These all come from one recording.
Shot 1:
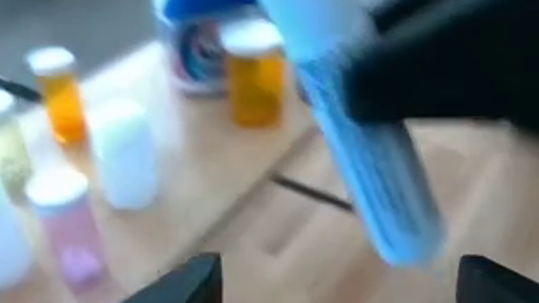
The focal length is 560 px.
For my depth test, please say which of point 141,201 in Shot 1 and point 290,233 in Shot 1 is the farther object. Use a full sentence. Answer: Between point 141,201 in Shot 1 and point 290,233 in Shot 1, the one lying at greater depth is point 290,233 in Shot 1.
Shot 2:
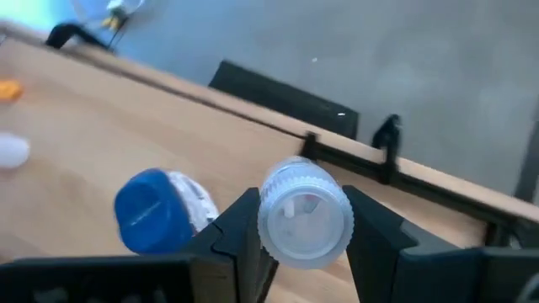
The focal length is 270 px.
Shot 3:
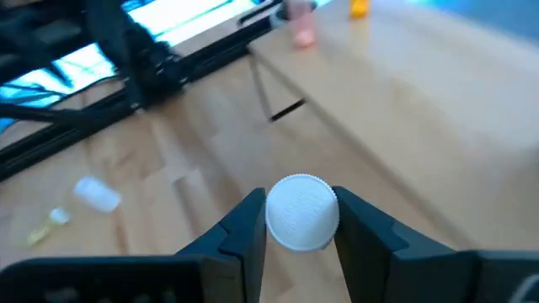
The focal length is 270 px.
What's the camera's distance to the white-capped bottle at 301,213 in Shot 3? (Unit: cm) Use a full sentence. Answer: The camera is separated from the white-capped bottle at 301,213 in Shot 3 by 9.3 cm.
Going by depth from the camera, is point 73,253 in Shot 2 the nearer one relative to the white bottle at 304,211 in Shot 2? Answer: no
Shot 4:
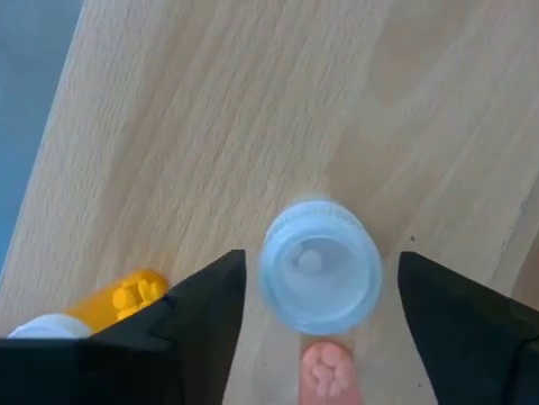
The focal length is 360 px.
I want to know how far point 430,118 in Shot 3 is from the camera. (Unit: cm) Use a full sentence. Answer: Looking through the camera, point 430,118 in Shot 3 is about 23.1 cm away.
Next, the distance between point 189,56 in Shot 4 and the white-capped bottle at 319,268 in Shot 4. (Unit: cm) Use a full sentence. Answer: The 3D distance between point 189,56 in Shot 4 and the white-capped bottle at 319,268 in Shot 4 comes to 10.7 cm.
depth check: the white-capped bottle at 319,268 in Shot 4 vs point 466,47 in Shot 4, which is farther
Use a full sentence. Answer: Between the white-capped bottle at 319,268 in Shot 4 and point 466,47 in Shot 4, the object deeper in the scene is point 466,47 in Shot 4.
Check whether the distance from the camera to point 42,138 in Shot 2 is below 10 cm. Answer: no
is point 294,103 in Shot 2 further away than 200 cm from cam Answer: no
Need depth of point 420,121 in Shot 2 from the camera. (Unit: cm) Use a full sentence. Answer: The estimated depth of point 420,121 in Shot 2 from the camera is 121.0 cm.
